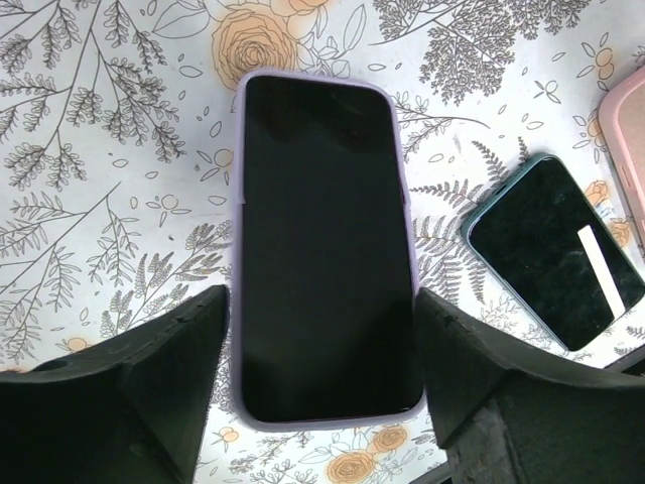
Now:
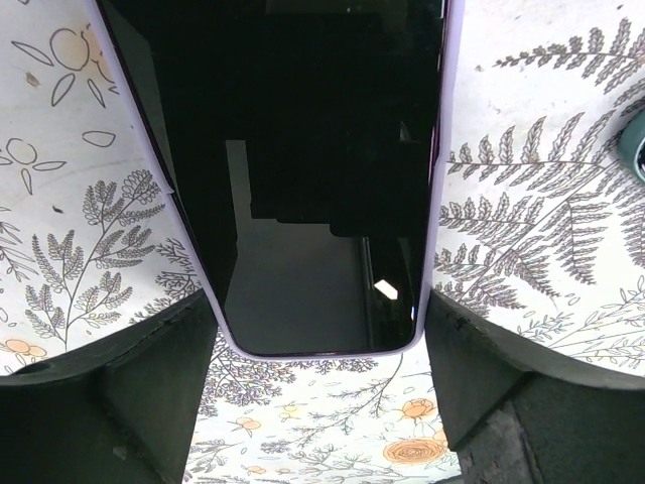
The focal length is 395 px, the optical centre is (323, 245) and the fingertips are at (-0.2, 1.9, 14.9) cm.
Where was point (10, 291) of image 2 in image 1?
[102, 294]
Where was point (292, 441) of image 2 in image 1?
[258, 456]
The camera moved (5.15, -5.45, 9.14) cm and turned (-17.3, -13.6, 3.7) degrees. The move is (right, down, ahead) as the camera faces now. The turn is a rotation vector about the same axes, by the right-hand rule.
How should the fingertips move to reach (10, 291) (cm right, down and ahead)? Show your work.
In image 1: (102, 294)
Lens distortion: small
With the camera's turn undone = (102, 294) rotated by (17.3, 13.6, -3.7) degrees = (212, 184)
Shift in x = 212 - 10 = 202 px
Pixels from centre = 212 - 323 = -111 px
Depth = (focal length · move right - pixels from centre · move ahead) / shift = (395 · 5.15 - (-111) · 9.14) / 202 = (2034.25 - (-1014.54)) / 202 = 3048.79 / 202 = 15.1 cm
Right of the camera ≈ -12.2 cm
Down from the camera ≈ 1.8 cm
Offset = (right, down, depth) - fingertips = (-12.2, 1.8, 15.1) - (-0.2, 1.9, 14.9) = (-12.0, -0.1, 0.2) cm
Would the fingertips close on that exact spot? no
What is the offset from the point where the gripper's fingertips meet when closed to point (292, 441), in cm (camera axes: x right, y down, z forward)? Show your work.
In image 1: (258, 456)
Lens distortion: small
With the camera's turn undone = (258, 456) rotated by (17.3, 13.6, -3.7) degrees = (363, 320)
Shift in y = 320 - 441 = -121 px
Pixels from centre = 320 - 245 = 75 px
Depth = (focal length · move down - pixels from centre · move ahead) / shift = (395 · (-5.45) - 75 · 9.14) / (-121) = (-2152.75 - 685.5) / (-121) = -2838.25 / (-121) = 23.5 cm
Right of the camera = (x - centre x) · depth / focal length = (292 - 323) · 23.5 / 395 = -1.8 cm
Down from the camera = (y - centre y) · depth / focal length = (441 - 245) · 23.5 / 395 = 11.7 cm
Offset = (right, down, depth) - fingertips = (-1.8, 11.7, 23.5) - (-0.2, 1.9, 14.9) = (-1.6, 9.8, 8.6) cm
Would the fingertips close on that exact spot? no
